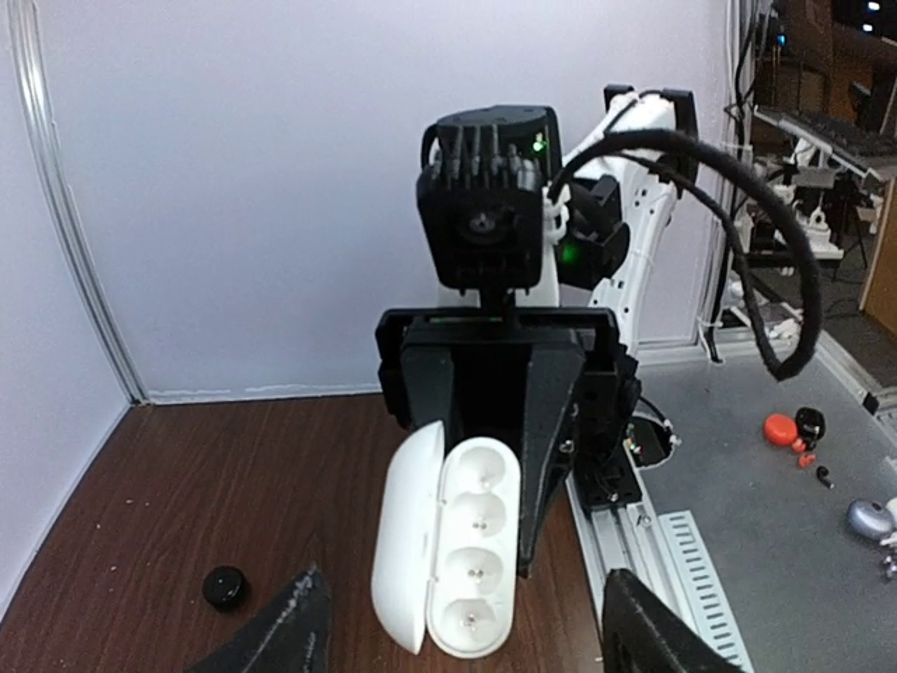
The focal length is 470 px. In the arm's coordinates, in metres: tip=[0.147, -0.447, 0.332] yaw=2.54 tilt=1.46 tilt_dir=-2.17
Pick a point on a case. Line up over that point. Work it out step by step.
Case: pixel (443, 581)
Going straight down, the gripper lands at: (475, 648)
Offset right in the picture ≈ -0.008 m
Offset up in the picture ≈ 0.015 m
Picture right, in the arm's axes = (cos(yaw), sin(yaw)) = (cos(2.54), sin(2.54)) = (-0.824, 0.566)
Picture up, in the arm's axes = (-sin(yaw), cos(yaw)) = (-0.566, -0.824)
Move = offset right · picture right + offset up · picture up = -0.008 · (-0.824, 0.566) + 0.015 · (-0.566, -0.824) = (-0.002, -0.017) m
Target = tip + move = (0.147, -0.447) + (-0.002, -0.017) = (0.145, -0.464) m
Length of the move = √((-0.002)² + (-0.017)²) = 0.017 m
Already lined up (within 0.02 m)? 0.017 < 0.02, so yes
